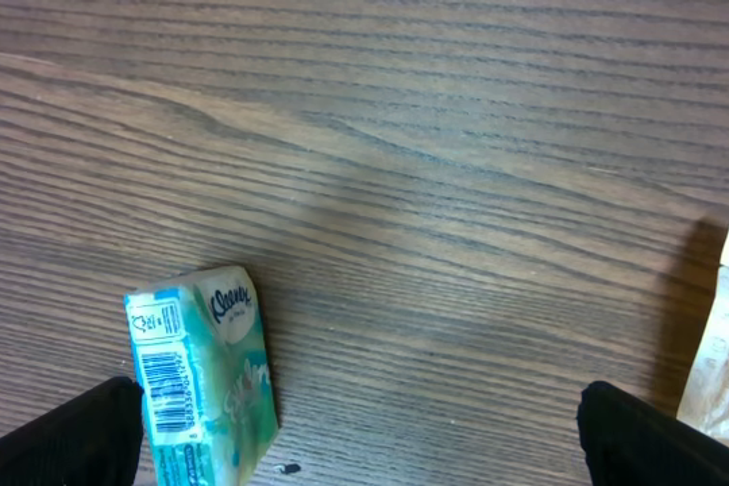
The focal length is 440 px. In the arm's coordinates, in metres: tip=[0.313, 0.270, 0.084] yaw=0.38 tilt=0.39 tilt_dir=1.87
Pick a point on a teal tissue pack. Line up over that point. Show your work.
Teal tissue pack: at (195, 326)
Going straight down, the gripper lands at: (363, 315)
Gap right in the picture: about -0.052 m
Gap up in the picture: about 0.007 m, ignoring height (the point only appears below the landing spot because of the viewpoint)
Picture right, in the arm's axes = (cos(yaw), sin(yaw)) = (cos(0.38), sin(0.38)) = (0.929, 0.371)
Picture up, in the arm's axes = (-sin(yaw), cos(yaw)) = (-0.371, 0.929)
Move = gap right * picture right + gap up * picture up = -0.052 * (0.929, 0.371) + 0.007 * (-0.371, 0.929) = (-0.051, -0.013) m
Goal = tip + move = (0.313, 0.270) + (-0.051, -0.013) = (0.262, 0.257) m
Length of the move = sqrt((-0.051)^2 + (-0.013)^2) = 0.053 m
Lined up before the move (within 0.02 m)? 0.053 >= 0.02, so no
